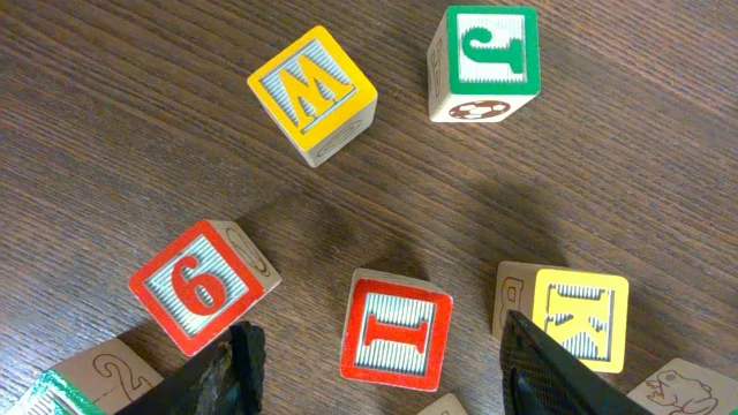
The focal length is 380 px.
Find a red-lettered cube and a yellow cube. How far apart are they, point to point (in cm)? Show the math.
Red-lettered cube: pixel (398, 316), depth ≈ 11.3 cm
Yellow cube: pixel (314, 90), depth ≈ 11.7 cm
Difference in the image plane ≈ 7.4 cm
Depth difference = 11.7 − 11.3 = 0.4 cm
Total distance = √(difference in the image plane² + depth difference²) = √(7.4² + 0.4²) = 7.4 cm
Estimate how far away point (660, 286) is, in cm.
14.9
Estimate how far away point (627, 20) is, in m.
0.16
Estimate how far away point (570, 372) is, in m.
0.07
